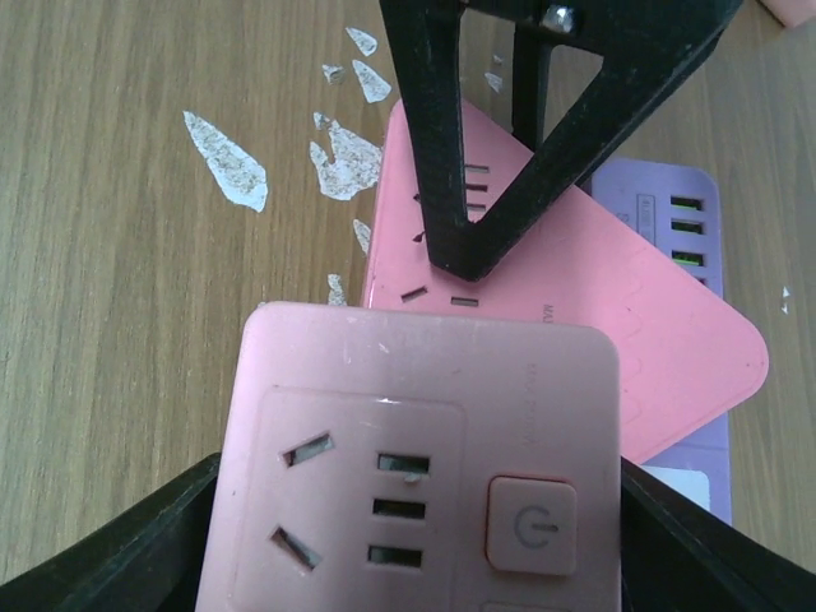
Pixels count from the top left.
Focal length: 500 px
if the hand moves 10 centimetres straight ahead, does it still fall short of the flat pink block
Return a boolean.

False

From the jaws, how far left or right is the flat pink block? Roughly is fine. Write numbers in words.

Right: five centimetres

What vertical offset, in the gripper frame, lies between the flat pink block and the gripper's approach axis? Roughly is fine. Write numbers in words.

Up: one centimetre

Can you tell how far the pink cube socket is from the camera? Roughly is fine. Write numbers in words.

Seven centimetres

